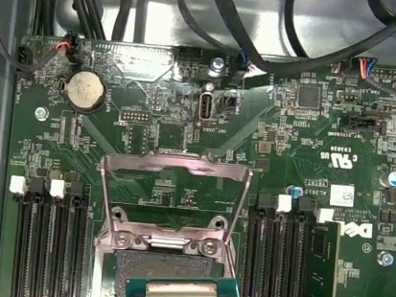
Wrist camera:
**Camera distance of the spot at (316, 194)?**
Maybe 21.5 centimeters.

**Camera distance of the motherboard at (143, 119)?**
Maybe 21.0 centimeters.

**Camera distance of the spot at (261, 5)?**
Maybe 23.9 centimeters.

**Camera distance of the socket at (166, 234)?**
Maybe 19.7 centimeters.

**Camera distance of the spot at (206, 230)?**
Maybe 20.4 centimeters.

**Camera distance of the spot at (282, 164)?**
Maybe 21.5 centimeters.

